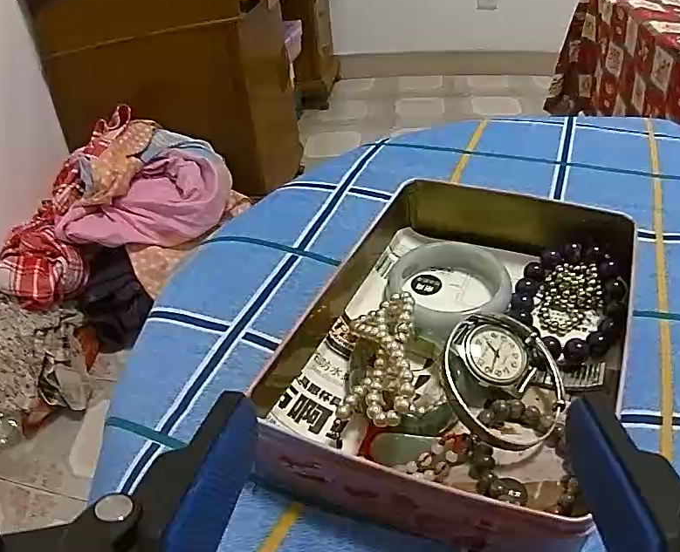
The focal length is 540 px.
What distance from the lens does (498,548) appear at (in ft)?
0.613

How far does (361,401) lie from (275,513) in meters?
0.065

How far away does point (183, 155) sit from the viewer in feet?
3.895

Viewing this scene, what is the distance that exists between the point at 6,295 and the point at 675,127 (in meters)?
1.193

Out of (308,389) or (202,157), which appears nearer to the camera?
(308,389)

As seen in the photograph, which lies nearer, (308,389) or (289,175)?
(308,389)

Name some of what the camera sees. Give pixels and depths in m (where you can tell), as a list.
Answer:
- pale jade bangle (448, 281)
- watch (496, 353): 0.255 m
- dark bead bracelet (570, 296)
- tin (443, 349)
- pearl strand (382, 366)

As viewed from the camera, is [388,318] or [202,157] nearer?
[388,318]

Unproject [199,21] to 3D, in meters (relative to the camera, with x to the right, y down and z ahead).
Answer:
(-0.329, -0.563, 1.081)

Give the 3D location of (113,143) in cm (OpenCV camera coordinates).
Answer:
(-51.2, -28.7, 109.8)

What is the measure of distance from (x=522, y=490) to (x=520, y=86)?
217.8 centimetres

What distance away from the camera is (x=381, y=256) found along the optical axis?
33.4 cm

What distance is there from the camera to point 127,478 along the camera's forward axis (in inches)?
9.17

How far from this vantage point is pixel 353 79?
7.494ft

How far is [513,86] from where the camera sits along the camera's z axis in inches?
81.50

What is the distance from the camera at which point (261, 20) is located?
119.4cm

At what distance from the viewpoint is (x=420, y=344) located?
28.0 centimetres

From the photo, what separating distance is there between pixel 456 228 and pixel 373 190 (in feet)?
0.267
